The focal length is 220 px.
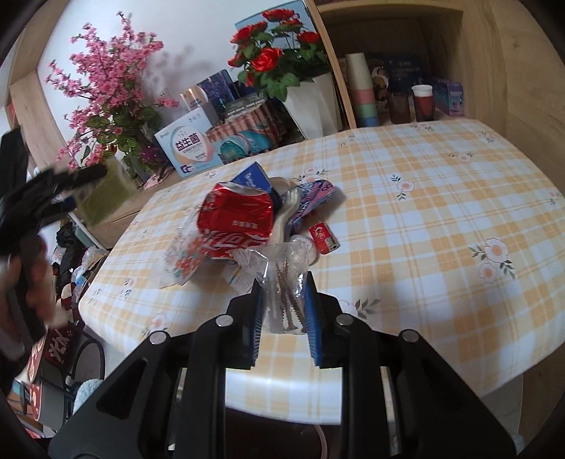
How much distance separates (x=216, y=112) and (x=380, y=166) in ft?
2.18

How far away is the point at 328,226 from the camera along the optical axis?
299 millimetres

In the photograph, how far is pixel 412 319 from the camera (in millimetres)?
167

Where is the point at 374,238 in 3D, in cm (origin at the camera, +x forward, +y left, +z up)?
(25.6, -11.4, -1.5)

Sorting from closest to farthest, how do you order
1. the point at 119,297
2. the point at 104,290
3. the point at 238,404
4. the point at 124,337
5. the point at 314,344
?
the point at 314,344 < the point at 238,404 < the point at 124,337 < the point at 119,297 < the point at 104,290

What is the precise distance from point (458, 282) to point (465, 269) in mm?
20

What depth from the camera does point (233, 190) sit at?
0.831ft

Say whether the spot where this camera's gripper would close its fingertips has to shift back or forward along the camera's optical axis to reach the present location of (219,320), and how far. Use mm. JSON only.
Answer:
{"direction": "back", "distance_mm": 53}

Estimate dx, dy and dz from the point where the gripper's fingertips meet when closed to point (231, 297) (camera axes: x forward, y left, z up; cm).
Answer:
(13.8, 6.9, -5.6)

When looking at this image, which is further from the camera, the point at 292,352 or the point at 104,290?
the point at 104,290

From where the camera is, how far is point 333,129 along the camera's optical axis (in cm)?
57.0

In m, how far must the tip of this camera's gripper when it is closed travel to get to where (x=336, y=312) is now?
0.05

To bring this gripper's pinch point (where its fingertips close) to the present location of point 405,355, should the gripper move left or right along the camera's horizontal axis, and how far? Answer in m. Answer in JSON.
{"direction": "right", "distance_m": 0.040}

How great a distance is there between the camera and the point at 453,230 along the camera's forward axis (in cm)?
21.2

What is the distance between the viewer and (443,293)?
16.9cm

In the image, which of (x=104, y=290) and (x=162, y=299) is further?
(x=104, y=290)

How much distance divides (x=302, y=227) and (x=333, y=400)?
227 millimetres

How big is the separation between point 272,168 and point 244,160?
0.525 feet

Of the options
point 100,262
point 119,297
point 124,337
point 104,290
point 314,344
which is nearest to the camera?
point 314,344

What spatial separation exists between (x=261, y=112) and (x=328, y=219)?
0.44 metres

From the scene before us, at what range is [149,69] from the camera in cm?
73.7

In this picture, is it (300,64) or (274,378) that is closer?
(274,378)

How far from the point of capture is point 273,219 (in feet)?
0.95

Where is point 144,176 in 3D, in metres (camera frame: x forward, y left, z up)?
(1.150, 0.874, 0.316)

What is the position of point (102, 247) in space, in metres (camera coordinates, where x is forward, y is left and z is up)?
(1.335, 1.497, -0.174)

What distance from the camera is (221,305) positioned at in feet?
0.86

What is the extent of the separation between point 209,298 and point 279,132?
571 millimetres
